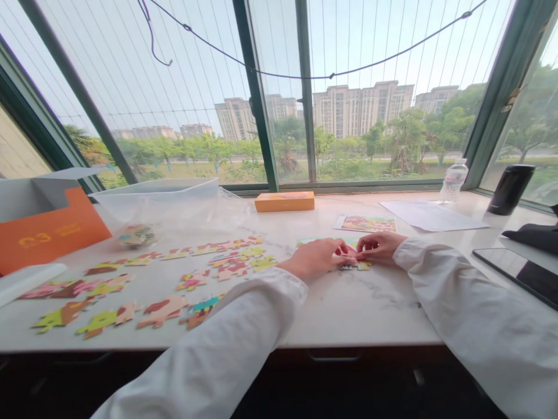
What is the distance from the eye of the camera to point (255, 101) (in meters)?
0.70

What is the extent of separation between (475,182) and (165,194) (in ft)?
4.25

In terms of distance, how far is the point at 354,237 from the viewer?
1.495 ft

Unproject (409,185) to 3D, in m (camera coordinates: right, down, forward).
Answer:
(0.663, -0.162, 0.822)

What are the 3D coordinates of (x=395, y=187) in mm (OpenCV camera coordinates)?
(586, -144, 830)

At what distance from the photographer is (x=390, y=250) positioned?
33.1cm

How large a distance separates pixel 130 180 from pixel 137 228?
674 mm

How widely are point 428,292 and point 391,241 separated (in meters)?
0.13

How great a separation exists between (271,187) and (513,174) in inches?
34.70

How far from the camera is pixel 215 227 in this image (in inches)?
24.29

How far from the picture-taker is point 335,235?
1.593 ft

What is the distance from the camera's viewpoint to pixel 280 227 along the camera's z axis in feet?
1.92

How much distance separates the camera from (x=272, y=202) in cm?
70.6

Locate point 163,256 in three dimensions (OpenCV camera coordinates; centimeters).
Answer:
(-26.7, 15.0, 51.2)

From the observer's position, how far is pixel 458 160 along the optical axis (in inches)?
21.61

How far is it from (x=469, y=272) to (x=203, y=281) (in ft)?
1.48

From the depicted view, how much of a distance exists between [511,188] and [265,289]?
31.24 inches

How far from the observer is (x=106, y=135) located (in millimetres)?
937
